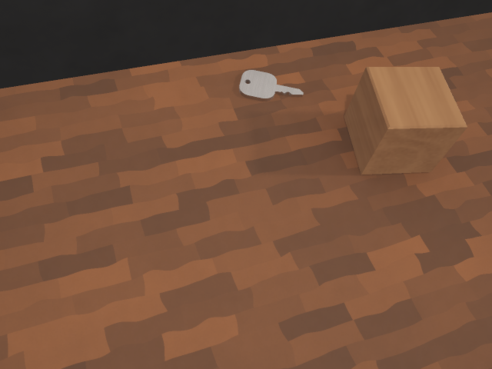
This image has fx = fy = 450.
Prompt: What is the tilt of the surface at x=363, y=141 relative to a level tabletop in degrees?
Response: 90

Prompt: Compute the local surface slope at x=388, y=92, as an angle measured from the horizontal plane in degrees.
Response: 0

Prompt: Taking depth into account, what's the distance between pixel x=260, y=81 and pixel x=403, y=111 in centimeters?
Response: 10.2

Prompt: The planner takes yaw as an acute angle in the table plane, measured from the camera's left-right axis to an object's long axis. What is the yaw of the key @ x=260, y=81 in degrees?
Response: 10

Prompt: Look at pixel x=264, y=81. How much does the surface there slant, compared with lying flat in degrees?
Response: 0

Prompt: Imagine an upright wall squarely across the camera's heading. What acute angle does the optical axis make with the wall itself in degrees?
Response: 33

